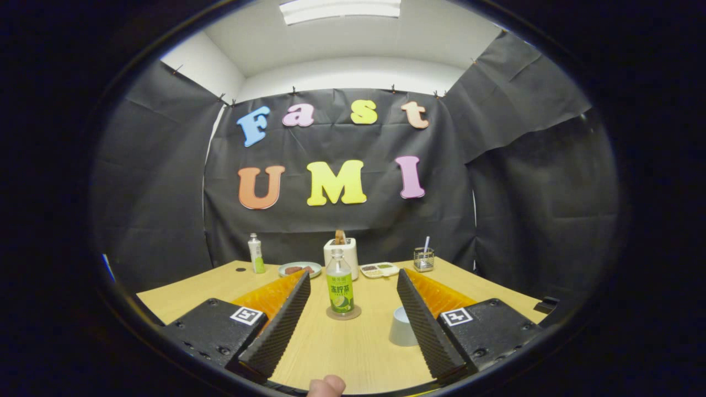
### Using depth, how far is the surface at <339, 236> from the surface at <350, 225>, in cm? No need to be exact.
24

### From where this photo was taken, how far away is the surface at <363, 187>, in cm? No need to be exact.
101

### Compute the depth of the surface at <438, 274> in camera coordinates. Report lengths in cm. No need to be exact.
62

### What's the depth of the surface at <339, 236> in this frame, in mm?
735

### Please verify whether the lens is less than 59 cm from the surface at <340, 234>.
Nope.

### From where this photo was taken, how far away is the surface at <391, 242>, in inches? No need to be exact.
39

